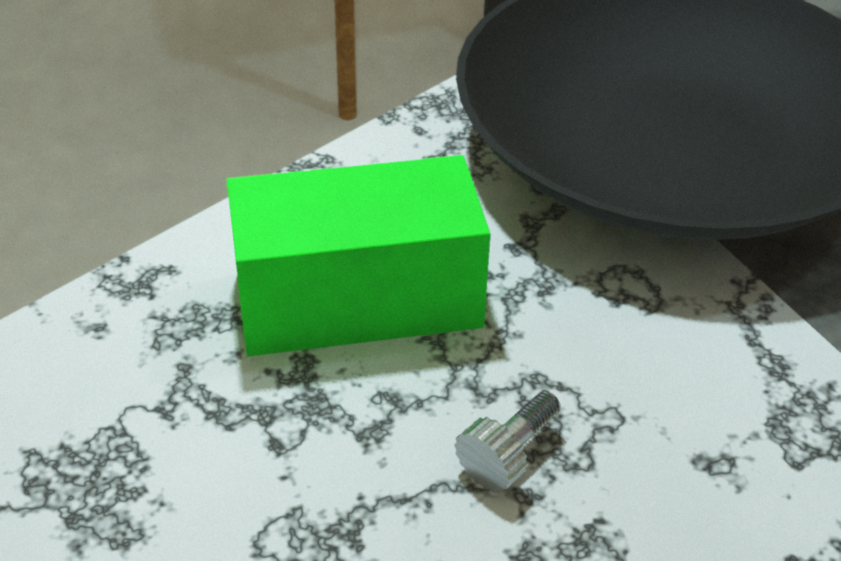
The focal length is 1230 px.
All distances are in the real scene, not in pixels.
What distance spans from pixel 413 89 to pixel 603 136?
1510 millimetres

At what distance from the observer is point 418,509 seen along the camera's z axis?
32.8 cm

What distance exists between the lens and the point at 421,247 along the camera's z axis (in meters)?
0.350

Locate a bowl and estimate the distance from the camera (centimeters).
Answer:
(664, 110), 45.6 centimeters

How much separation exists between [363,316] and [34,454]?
0.100 m

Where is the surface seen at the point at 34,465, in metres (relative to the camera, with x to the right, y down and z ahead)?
(-0.106, 0.051, 0.337)

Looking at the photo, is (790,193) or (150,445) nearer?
(150,445)

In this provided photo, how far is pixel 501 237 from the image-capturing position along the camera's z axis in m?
0.409

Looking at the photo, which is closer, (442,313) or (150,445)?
(150,445)

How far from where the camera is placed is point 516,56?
17.98 inches

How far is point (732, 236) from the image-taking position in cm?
37.5

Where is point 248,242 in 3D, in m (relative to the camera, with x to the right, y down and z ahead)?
(-0.049, -0.011, 0.347)

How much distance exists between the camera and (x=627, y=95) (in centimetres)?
46.2

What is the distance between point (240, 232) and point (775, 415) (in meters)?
0.162

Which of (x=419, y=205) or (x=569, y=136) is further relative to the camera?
(x=569, y=136)

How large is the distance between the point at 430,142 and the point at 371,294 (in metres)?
0.104

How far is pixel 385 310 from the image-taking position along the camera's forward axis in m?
0.365

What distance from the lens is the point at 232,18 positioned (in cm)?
207.6
